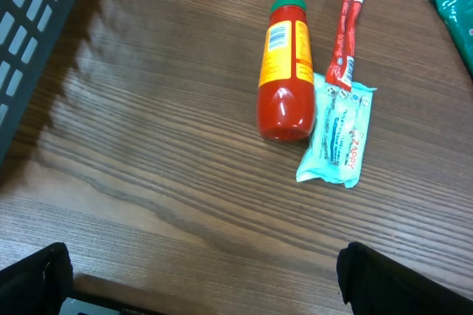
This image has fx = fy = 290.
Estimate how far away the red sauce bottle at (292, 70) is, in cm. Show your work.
Actual span: about 5.2 cm
Edge pixels: (261, 70), (312, 70)
Span in pixels = 312 - 261 = 51 px
Distance = focal length * actual span / span in pixels = 290 * 5.2 / 51 = 29.6 cm
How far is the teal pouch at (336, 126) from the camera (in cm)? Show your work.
Actual span: about 10.2 cm
Edge pixels: (327, 181), (343, 90)
Span in pixels = sqrt((343 - 327)^2 + (181 - 90)^2) = 92 px
Distance = focal length * actual span / span in pixels = 290 * 10.2 / 92 = 32.2 cm
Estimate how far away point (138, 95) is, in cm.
33.7
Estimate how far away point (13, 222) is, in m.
0.32
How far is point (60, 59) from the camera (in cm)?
33.8
